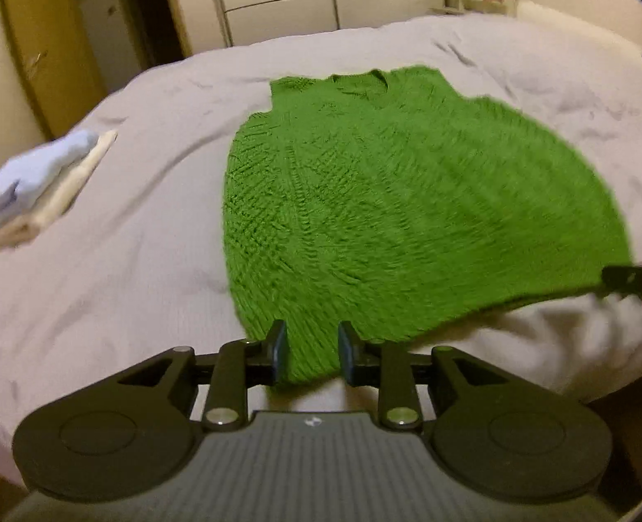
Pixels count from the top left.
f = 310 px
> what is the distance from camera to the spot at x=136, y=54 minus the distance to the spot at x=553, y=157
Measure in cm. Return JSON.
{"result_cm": 179.4}
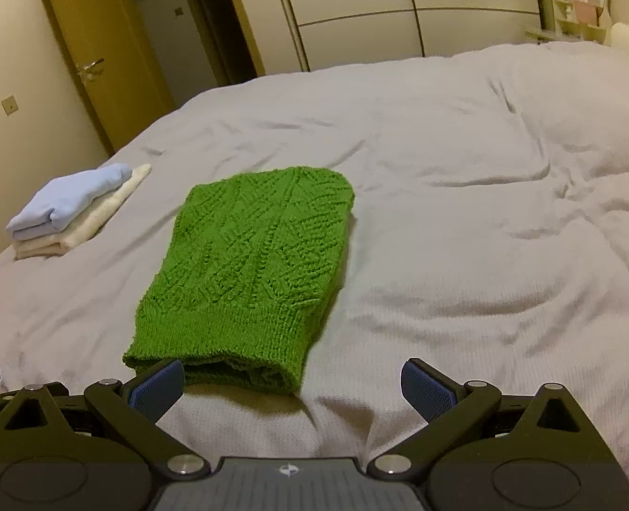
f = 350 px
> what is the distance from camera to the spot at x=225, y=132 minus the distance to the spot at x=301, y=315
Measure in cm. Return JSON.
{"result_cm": 49.0}
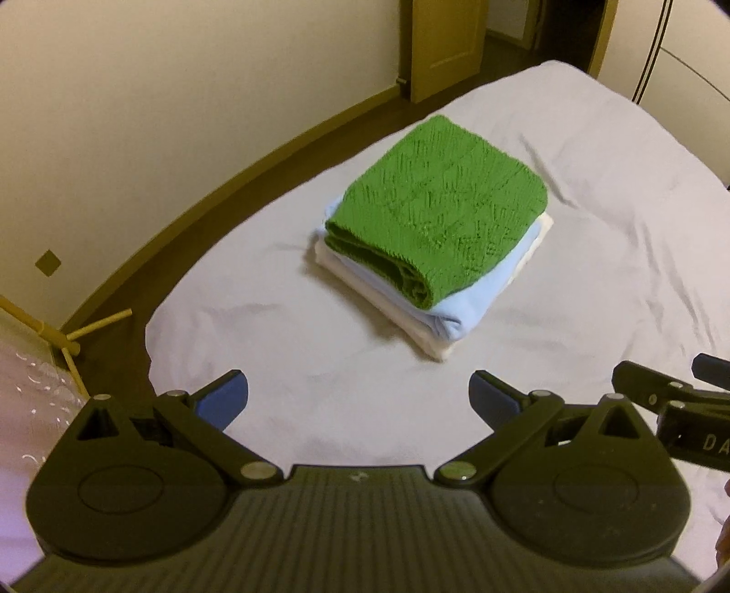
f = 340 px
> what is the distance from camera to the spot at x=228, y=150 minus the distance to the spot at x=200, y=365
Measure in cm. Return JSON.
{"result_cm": 78.3}
